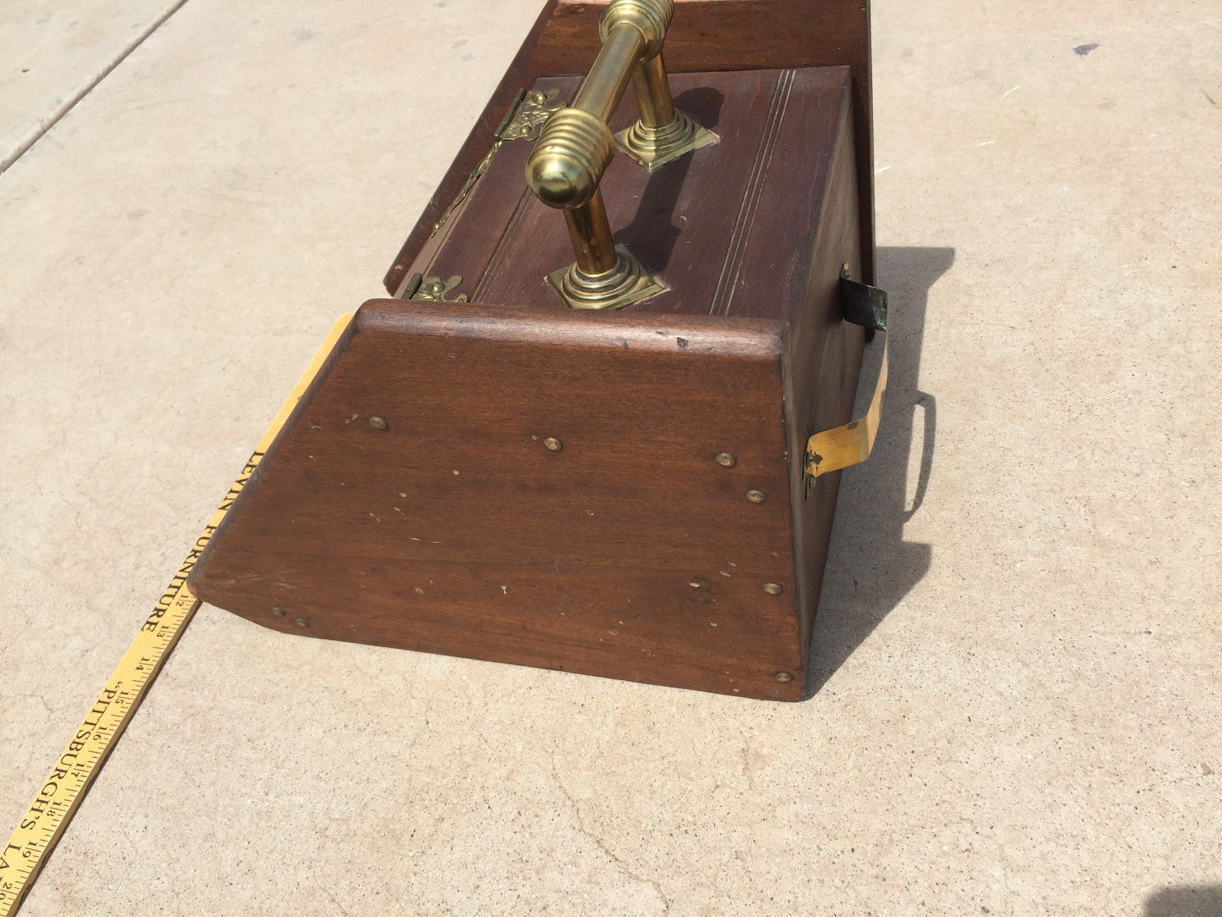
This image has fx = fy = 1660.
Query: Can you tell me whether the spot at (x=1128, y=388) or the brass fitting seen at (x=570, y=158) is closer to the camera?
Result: Should be the brass fitting seen at (x=570, y=158).
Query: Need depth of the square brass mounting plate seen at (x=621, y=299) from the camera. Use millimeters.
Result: Depth: 983 millimeters.
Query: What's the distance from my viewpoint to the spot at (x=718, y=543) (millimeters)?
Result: Roughly 971 millimeters from the viewpoint.
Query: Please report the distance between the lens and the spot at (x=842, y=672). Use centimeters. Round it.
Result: It's about 111 centimeters away.
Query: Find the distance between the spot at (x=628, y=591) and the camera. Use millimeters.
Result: 1031 millimeters or so.
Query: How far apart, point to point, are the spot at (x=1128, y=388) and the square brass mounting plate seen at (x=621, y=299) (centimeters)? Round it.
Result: Around 48 centimeters.
